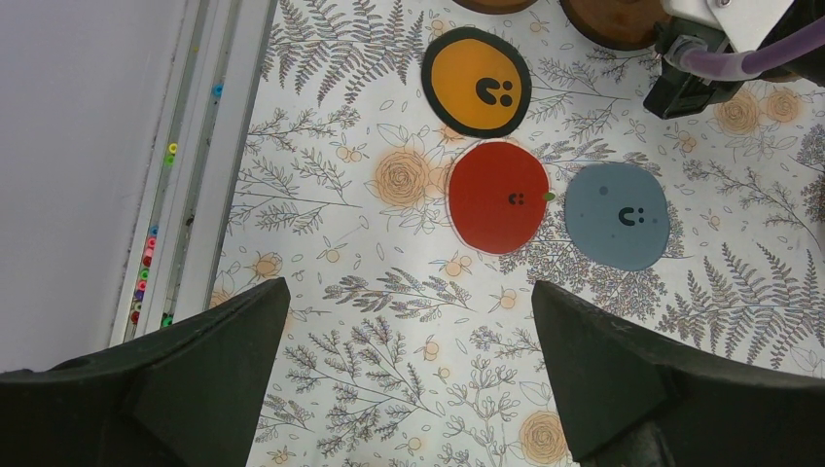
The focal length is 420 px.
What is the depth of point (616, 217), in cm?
32.4
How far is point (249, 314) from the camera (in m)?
0.115
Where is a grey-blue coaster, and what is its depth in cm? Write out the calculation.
Position in the image: (617, 219)
Endpoints: (617, 163), (617, 268)
Size in pixels = 268 - 163 = 105 px
Real size ≈ 8.2 cm
Depth = focal length * real size / size in pixels = 420 * 8.2 / 105 = 32.8 cm
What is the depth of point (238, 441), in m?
0.109
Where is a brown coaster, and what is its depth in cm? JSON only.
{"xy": [614, 21], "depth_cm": 32.6}
